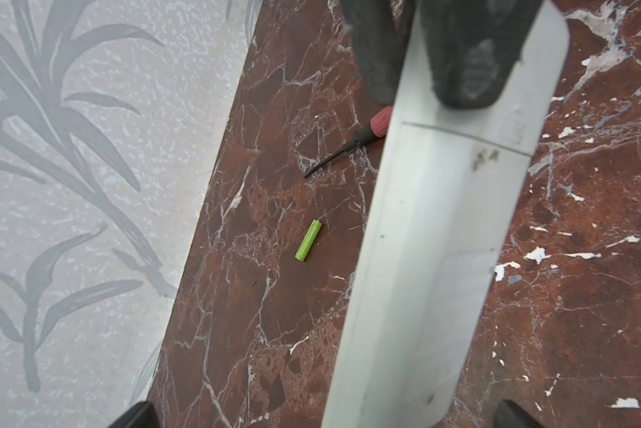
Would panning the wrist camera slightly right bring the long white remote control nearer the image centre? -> yes
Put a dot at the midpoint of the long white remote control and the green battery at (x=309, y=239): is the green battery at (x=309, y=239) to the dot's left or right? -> left
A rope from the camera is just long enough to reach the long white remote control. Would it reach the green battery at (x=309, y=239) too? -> no
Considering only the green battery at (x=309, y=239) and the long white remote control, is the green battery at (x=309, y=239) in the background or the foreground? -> the background
